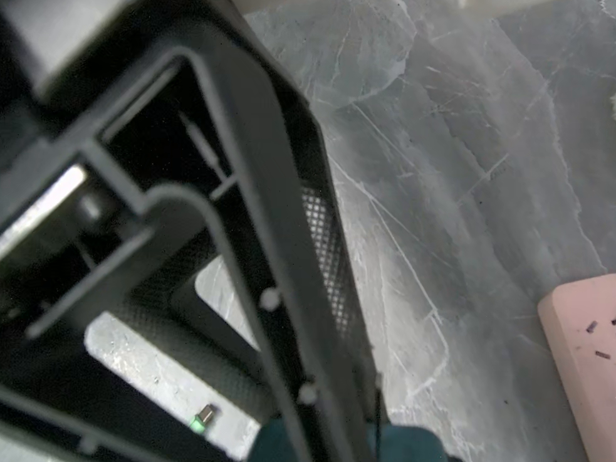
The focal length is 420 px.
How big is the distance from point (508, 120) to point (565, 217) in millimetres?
76

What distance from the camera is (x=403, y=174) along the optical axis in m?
0.287

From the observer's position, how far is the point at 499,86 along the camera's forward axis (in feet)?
1.002

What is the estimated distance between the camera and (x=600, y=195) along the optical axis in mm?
265

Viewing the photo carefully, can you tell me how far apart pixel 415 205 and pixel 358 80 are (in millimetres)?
105

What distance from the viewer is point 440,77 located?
314 mm

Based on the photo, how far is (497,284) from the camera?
0.826 ft

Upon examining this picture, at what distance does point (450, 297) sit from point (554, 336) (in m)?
0.058

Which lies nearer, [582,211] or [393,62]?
[582,211]

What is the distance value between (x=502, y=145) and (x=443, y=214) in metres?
0.065

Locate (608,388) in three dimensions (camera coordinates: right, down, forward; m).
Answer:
(0.149, 0.073, 0.199)

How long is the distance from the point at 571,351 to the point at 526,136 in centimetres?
14.5

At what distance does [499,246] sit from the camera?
0.855ft

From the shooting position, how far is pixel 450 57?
32.0 centimetres

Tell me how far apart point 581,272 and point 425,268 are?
9.3 centimetres

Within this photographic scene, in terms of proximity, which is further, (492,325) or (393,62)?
(393,62)

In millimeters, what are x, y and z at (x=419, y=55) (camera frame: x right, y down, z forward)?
(87, -125, 324)

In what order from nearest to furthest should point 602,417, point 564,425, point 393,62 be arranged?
point 602,417 → point 564,425 → point 393,62

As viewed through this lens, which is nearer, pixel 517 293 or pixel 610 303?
pixel 610 303

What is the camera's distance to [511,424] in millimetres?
222

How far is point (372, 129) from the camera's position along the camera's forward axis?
30.4 cm

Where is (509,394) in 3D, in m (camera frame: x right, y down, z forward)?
(0.113, 0.085, 0.228)

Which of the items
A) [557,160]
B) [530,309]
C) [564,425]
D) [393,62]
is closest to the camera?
[564,425]
